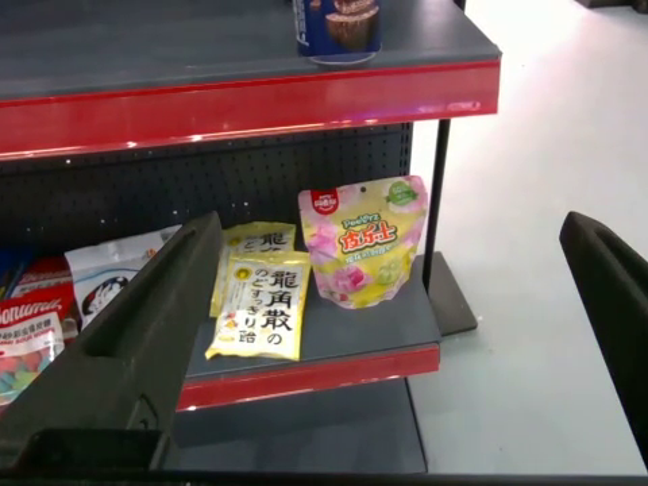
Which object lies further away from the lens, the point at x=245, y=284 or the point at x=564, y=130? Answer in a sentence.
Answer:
The point at x=564, y=130 is further away.
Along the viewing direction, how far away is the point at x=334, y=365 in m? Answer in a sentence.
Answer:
The depth is 0.64 meters.
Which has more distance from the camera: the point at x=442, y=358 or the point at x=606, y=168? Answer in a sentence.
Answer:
The point at x=606, y=168 is the more distant one.
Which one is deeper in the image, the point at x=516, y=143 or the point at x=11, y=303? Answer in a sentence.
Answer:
The point at x=516, y=143 is deeper.
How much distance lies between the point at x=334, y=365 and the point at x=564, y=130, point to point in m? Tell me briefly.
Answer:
approx 1.72 meters
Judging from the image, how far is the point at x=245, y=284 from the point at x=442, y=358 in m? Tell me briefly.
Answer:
About 0.72 meters apart.
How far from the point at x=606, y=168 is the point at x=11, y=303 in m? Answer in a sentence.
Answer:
The distance is about 1.92 meters.
